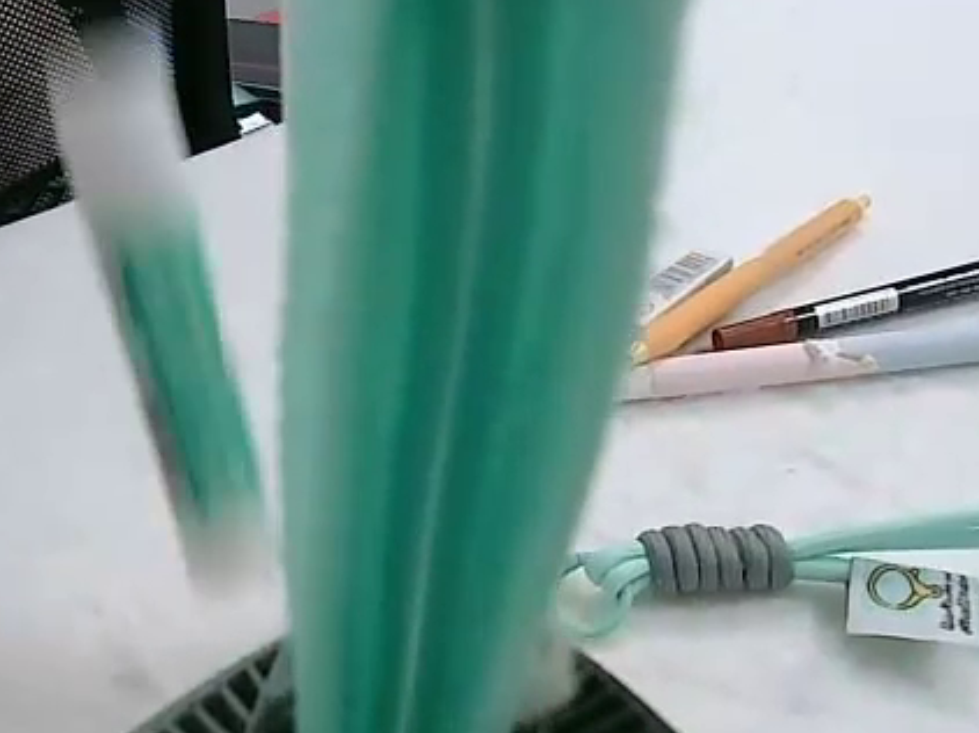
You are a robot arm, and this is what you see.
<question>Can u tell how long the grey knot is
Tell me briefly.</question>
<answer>Maybe 0.04 meters.</answer>
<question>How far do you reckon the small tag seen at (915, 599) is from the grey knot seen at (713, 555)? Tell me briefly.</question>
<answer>I'd say 0.05 meters.</answer>
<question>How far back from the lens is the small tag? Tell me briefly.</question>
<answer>Depth: 0.26 meters.</answer>
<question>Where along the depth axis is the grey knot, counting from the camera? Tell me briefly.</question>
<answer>It's about 0.27 meters away.</answer>
